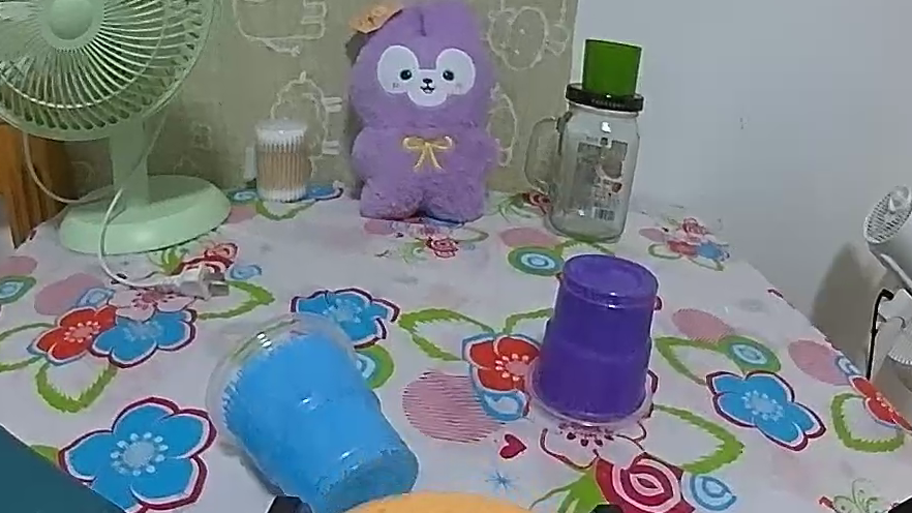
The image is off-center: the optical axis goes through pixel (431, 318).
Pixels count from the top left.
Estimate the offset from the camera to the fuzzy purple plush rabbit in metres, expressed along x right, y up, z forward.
-0.018, 0.246, 0.553
